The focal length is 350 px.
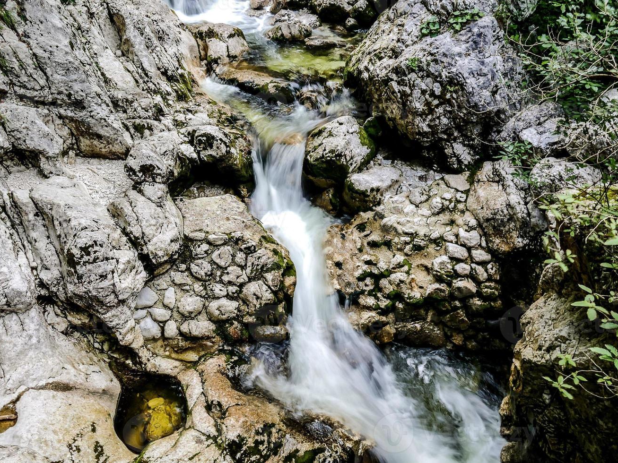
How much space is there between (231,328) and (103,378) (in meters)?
1.57

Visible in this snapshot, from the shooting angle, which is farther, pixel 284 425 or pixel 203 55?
pixel 203 55

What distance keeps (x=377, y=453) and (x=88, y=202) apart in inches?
183

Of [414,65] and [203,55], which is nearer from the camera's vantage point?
[414,65]

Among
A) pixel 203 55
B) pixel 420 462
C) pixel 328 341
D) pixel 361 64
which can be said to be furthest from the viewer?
pixel 203 55

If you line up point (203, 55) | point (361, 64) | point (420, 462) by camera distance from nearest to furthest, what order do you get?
1. point (420, 462)
2. point (361, 64)
3. point (203, 55)

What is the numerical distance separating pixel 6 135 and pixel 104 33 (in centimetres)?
309

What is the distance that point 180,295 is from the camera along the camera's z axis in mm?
4810

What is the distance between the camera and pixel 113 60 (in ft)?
19.0

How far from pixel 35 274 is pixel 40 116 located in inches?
79.8

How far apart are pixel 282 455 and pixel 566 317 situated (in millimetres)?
3017

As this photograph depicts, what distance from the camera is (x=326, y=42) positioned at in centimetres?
969

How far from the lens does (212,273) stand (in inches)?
197

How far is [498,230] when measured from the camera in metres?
5.18

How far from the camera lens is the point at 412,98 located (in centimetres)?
600

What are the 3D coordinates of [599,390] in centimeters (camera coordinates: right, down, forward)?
(226, 123, 280)

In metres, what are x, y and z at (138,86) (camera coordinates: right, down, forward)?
(-2.92, -2.48, 5.98)

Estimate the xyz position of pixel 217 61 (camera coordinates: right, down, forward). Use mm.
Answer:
(-2244, -4175, 8612)

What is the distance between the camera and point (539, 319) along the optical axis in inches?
137

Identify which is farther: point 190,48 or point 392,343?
point 190,48

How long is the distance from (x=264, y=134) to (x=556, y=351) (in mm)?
5831

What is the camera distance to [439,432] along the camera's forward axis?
4.65 metres

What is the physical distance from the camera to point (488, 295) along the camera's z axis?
510 centimetres
